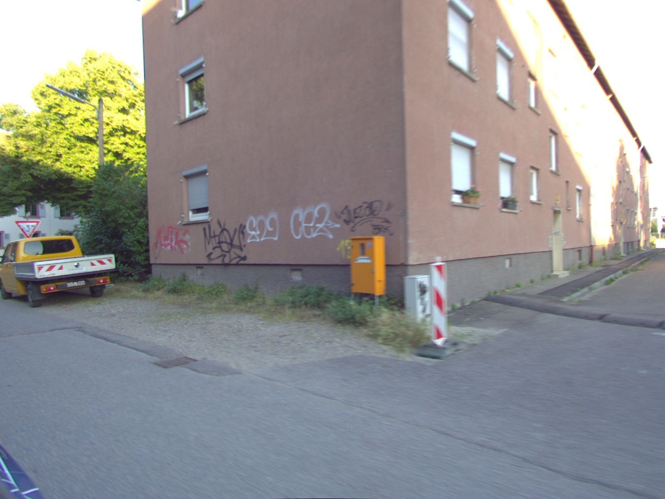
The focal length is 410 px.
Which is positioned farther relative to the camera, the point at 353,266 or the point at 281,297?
the point at 281,297

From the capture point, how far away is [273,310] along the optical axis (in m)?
8.41

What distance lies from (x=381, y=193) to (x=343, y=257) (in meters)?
1.40

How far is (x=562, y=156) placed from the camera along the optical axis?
614 inches

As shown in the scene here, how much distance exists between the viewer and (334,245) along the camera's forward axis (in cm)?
802

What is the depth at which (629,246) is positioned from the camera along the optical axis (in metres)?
31.6

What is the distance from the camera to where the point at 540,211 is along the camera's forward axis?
1304 centimetres

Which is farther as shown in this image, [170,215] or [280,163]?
[170,215]

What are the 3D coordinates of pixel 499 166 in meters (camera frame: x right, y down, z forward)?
(4.13, -2.00, 10.33)

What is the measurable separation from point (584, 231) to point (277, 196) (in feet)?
50.6

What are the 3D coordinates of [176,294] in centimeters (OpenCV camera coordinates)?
(-434, 121, 1143)

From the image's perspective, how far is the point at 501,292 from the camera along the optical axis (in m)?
10.2

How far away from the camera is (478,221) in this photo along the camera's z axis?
920cm

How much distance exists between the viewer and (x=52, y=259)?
42.2 feet

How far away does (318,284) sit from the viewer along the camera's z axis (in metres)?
8.35

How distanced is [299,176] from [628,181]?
108ft

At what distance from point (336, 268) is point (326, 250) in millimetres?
390

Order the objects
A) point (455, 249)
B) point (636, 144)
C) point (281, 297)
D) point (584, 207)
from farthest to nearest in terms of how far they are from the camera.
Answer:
point (636, 144)
point (584, 207)
point (281, 297)
point (455, 249)

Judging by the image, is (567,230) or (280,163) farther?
(567,230)

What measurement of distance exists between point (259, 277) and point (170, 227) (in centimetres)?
416

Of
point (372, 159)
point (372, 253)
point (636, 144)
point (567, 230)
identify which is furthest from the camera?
point (636, 144)

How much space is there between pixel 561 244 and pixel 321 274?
10894mm

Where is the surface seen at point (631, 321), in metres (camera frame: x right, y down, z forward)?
(4.95, 1.16, 6.96)
